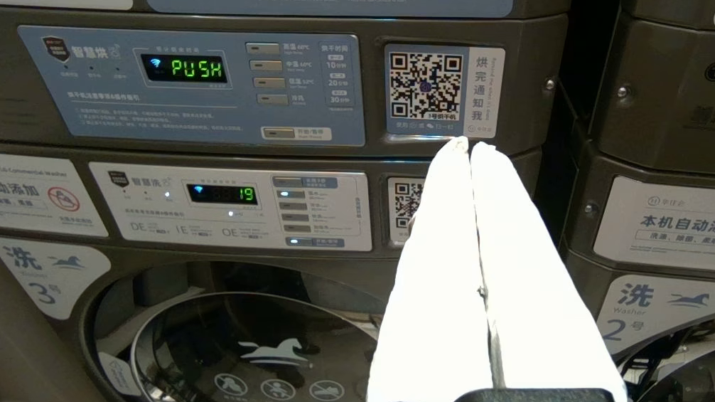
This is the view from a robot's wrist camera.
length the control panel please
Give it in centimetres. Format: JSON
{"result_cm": 28.0}
